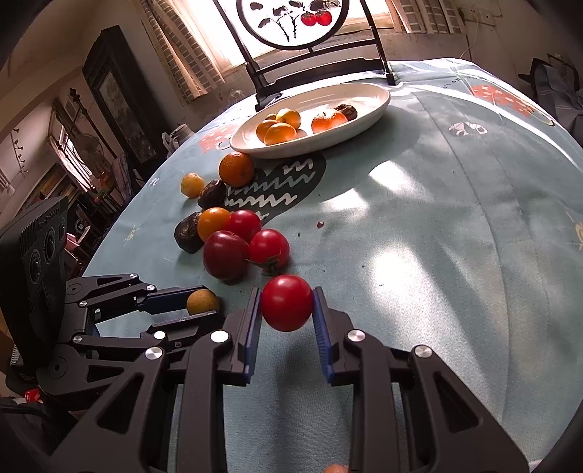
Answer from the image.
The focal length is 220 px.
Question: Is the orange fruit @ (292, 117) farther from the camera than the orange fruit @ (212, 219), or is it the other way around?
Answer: The orange fruit @ (292, 117).

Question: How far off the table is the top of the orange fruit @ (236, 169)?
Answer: 1.7 in.

